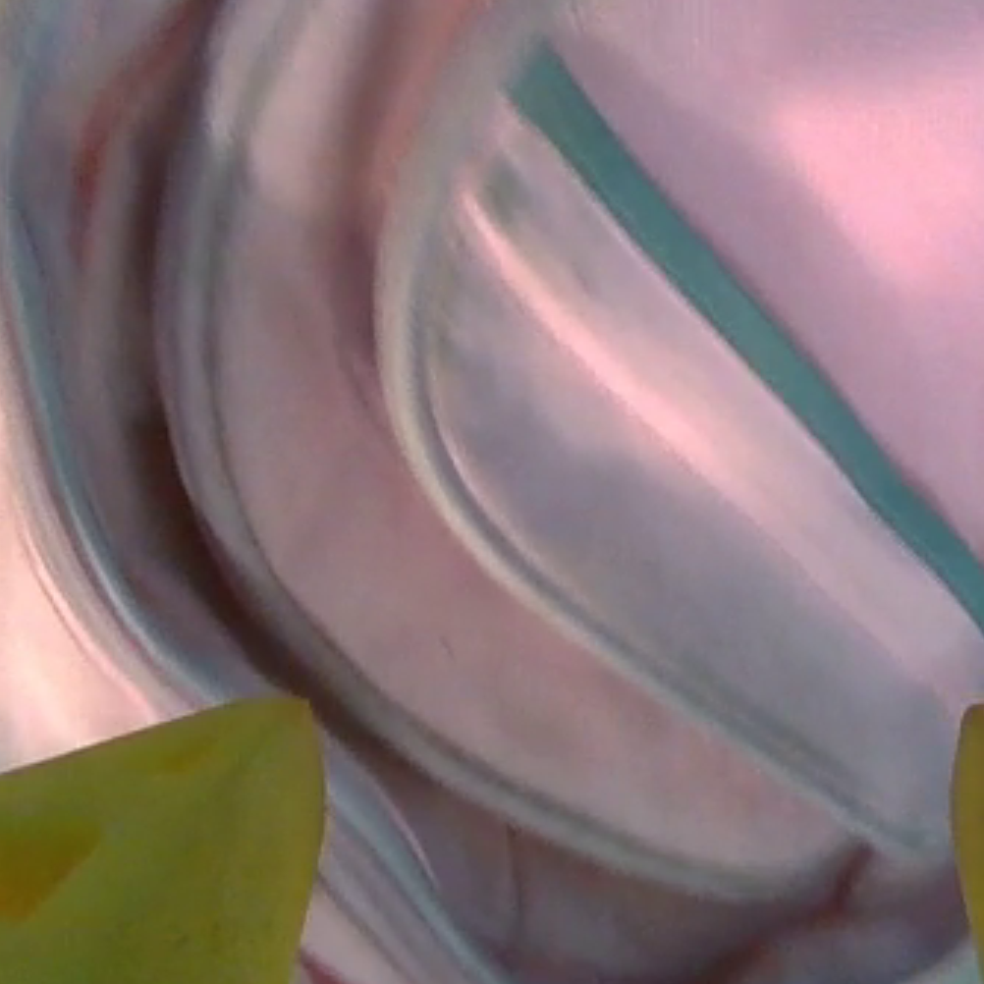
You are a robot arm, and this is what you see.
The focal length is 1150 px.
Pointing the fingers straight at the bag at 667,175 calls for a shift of 0 cm to the right and 2 cm up.
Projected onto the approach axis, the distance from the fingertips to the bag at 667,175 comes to 10 cm.
